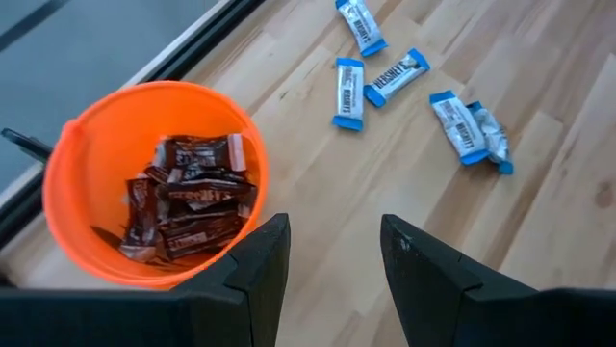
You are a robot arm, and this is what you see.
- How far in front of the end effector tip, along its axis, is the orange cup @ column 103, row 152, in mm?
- approx. 142 mm
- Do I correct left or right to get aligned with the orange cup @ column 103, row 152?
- left
